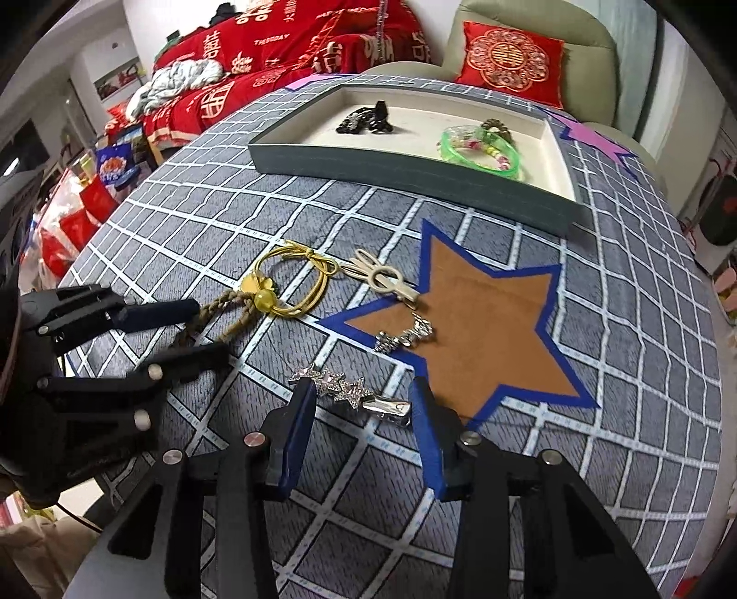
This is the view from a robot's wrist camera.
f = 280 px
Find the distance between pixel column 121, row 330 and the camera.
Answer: 123 mm
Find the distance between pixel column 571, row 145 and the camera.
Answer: 260 mm
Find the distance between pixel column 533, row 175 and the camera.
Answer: 213 mm
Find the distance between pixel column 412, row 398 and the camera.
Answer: 113 mm
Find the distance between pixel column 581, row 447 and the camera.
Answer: 103 mm
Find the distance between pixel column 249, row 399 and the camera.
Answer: 136 mm
